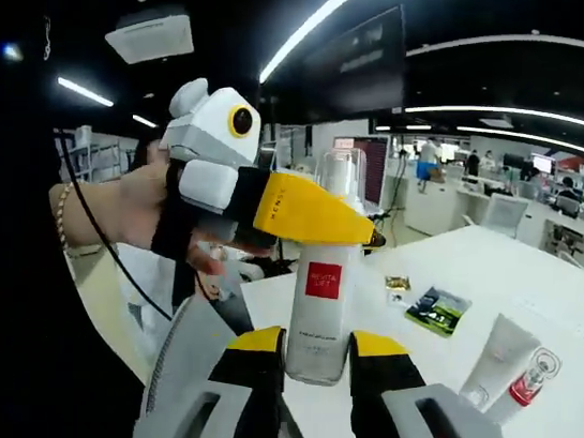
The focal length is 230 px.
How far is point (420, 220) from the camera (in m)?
2.875
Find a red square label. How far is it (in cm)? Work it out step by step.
Location: (322, 275)
Edges: (321, 297), (325, 263)
Size in the image = sqrt((325 - 321)**2 + (297 - 263)**2) = 34 px
True size ~ 1.5 cm
Distance = focal length * true size / size in the image = 230 * 1.5 / 34 = 10.1 cm
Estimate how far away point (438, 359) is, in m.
0.307
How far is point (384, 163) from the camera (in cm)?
66.3
